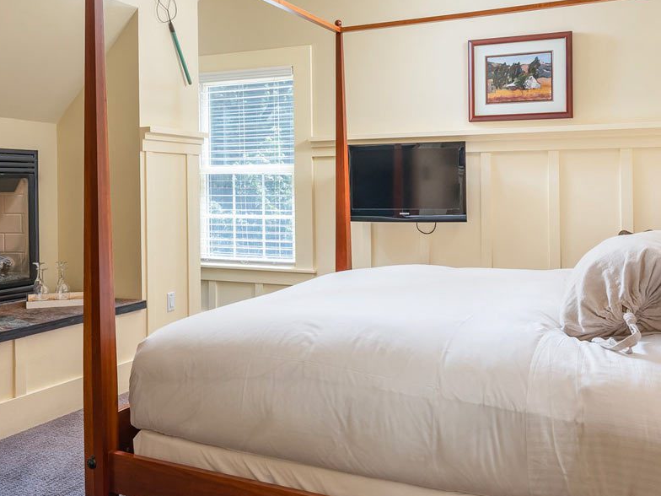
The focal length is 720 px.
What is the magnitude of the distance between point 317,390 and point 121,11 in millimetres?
2759

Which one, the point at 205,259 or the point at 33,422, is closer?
the point at 33,422

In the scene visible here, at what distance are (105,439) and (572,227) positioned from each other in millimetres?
3079

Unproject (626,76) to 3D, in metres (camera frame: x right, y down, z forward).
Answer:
(1.66, -0.97, 4.12)

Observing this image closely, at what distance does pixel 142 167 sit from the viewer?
3815 mm

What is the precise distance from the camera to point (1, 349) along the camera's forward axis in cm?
307

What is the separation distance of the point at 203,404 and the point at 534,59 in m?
3.21

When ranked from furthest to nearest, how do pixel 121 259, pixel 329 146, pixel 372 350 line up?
pixel 329 146 > pixel 121 259 > pixel 372 350

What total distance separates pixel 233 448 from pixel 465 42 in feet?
10.8

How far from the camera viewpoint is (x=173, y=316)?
162 inches

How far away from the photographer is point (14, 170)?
3806 mm

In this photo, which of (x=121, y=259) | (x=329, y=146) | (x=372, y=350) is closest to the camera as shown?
(x=372, y=350)

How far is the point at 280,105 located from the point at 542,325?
3.46 metres

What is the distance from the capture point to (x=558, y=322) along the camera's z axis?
1.98 meters

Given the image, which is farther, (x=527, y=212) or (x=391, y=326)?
(x=527, y=212)

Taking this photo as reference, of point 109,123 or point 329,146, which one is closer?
point 109,123

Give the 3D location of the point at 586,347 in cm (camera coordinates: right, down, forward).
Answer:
(60, 23, 172)

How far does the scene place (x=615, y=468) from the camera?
1.46 m

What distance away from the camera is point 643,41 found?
13.4 feet

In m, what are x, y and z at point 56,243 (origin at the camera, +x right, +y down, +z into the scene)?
(-1.59, -0.03, 4.11)

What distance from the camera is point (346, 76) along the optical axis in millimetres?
4788

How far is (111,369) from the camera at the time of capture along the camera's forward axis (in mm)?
2036

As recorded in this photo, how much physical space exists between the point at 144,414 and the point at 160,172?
2.17 m
